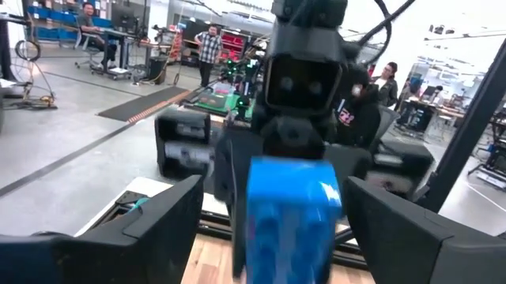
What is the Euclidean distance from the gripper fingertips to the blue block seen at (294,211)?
It measures 2 cm.

